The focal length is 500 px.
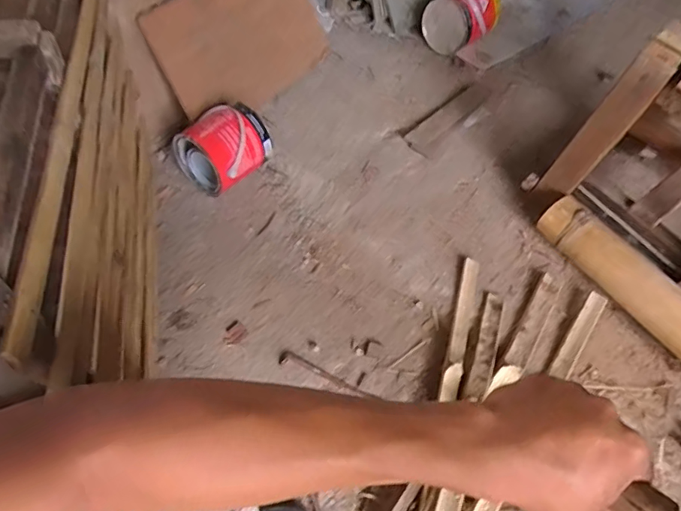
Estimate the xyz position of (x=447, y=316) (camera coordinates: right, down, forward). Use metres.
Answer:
(0.207, 0.119, 0.981)

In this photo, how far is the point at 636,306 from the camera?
970 mm

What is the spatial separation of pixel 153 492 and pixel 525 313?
84.4cm

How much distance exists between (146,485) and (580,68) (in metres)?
1.676

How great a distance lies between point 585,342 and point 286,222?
0.638 meters

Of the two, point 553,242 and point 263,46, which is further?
point 263,46

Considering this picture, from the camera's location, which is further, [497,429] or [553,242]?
[553,242]

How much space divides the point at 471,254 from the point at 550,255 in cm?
17.0

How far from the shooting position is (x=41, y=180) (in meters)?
0.424

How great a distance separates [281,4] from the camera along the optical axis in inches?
49.09

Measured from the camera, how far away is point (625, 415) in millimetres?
889

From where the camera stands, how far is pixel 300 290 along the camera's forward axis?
1.009 meters

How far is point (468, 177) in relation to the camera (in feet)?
3.930

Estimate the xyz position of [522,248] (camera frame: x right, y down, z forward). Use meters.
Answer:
(0.386, -0.015, 1.086)

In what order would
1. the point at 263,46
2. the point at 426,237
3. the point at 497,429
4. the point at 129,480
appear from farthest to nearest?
the point at 263,46 > the point at 426,237 > the point at 497,429 > the point at 129,480

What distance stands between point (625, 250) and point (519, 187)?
0.913ft

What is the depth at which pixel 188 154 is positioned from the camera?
1.089 meters

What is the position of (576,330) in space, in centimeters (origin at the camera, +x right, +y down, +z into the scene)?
(44.0, 14.0, 95.7)

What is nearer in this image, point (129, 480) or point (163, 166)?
point (129, 480)

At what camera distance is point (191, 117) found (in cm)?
116.7

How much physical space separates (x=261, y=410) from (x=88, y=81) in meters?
0.533

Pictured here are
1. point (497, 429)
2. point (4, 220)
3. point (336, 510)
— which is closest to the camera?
point (497, 429)

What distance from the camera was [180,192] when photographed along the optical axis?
3.664ft
